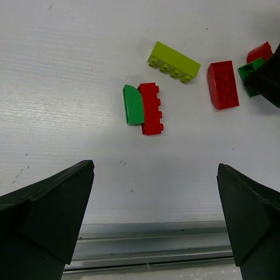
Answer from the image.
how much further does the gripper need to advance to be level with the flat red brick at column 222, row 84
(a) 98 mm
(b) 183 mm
b
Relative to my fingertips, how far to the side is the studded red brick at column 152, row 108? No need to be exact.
left: 8 mm
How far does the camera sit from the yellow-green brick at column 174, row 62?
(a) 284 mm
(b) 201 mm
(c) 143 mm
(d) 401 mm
a
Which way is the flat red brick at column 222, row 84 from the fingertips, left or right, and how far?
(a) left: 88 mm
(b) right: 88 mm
b
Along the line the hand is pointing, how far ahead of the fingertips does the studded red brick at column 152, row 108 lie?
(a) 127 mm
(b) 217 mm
a
